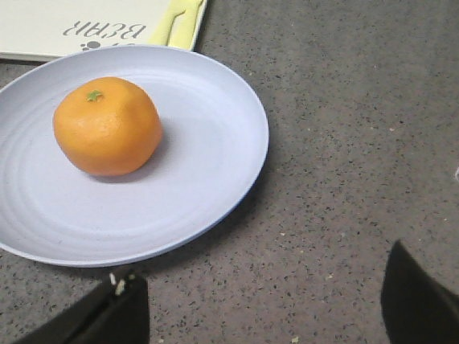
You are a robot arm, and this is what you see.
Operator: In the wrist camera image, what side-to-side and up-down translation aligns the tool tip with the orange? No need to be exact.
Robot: 102 mm left / 12 mm up.
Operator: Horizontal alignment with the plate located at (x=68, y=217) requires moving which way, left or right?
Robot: Left.
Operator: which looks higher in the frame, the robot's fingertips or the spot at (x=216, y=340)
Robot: The robot's fingertips.
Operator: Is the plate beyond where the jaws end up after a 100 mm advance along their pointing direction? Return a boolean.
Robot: True
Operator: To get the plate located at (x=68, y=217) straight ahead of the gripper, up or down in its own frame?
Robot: Down.
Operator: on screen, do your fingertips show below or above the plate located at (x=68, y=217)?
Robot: Below.
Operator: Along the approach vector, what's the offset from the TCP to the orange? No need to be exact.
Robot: 162 mm.
